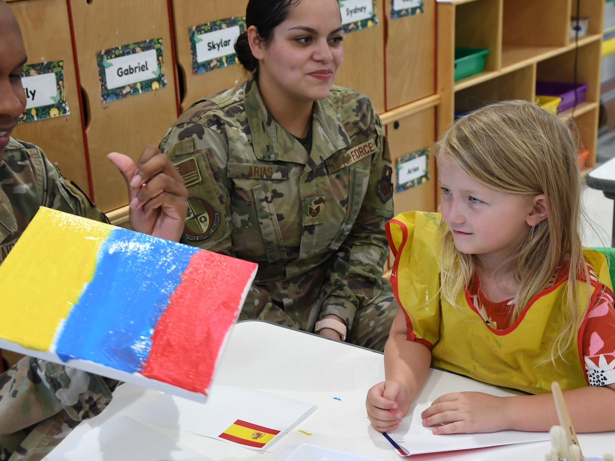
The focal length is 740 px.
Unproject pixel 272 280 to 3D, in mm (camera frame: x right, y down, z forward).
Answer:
(-96, 138, 2008)

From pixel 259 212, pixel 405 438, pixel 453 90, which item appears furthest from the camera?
pixel 453 90

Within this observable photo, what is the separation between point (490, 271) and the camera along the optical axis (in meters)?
1.34

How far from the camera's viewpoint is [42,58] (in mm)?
1841

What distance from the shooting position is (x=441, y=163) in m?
1.32

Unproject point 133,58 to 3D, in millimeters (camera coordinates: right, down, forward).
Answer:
(-490, -482, 2045)

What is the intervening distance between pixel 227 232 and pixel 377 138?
534 mm

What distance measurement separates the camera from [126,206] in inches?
84.9

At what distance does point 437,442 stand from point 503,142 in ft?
1.66

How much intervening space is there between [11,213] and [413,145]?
2.14 meters

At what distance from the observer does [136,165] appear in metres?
1.28

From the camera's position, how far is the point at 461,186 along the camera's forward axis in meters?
1.29

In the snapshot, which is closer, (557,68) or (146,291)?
(146,291)

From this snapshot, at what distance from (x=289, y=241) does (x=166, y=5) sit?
30.4 inches

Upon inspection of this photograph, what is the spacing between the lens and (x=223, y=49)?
2283 millimetres

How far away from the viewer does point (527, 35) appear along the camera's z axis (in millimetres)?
4220

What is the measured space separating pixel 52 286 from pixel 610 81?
5.43 meters

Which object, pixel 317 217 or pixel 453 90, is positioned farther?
pixel 453 90

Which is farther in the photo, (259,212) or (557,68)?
(557,68)

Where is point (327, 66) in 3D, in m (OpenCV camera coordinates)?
(0.05, -0.43, 1.93)

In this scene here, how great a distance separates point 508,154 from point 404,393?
436 millimetres

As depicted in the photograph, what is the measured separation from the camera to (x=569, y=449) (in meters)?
0.70

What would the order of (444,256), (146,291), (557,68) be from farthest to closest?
(557,68) → (444,256) → (146,291)
